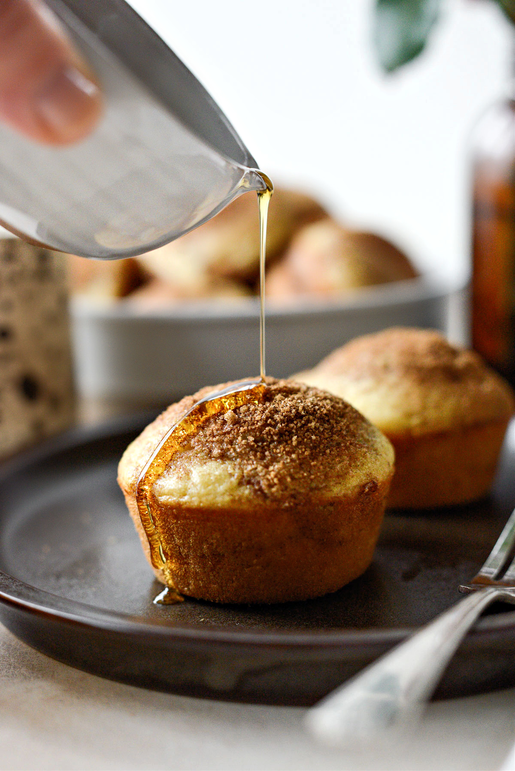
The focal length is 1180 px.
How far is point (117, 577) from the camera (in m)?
0.338
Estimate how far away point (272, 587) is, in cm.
31.9
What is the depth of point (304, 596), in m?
0.321
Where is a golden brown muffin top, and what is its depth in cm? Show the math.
Position in the image: (268, 447)
Opposite edges: (124, 454), (388, 442)
Size in the image = √((388 − 124)² + (454 − 442)²) = 264 px
Actual size ≈ 7.2 cm
Distance from the camera = focal length × actual size ÷ size in the image = 1180 × 7.2 ÷ 264 = 32.2 cm
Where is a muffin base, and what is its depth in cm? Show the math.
Position in the image: (267, 548)
Opposite edges: (146, 557), (378, 534)
Size in the image = √((378 − 146)² + (557 − 534)²) = 233 px
Actual size ≈ 6.3 cm
Distance from the camera = focal length × actual size ÷ size in the image = 1180 × 6.3 ÷ 233 = 31.9 cm
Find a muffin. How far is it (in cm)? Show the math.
Position in the image: (264, 496)
Opposite edges: (134, 521), (392, 470)
Size in the image = √((392 − 134)² + (521 − 470)²) = 263 px
Actual size ≈ 7.1 cm
Distance from the camera = focal length × actual size ÷ size in the image = 1180 × 7.1 ÷ 263 = 31.9 cm
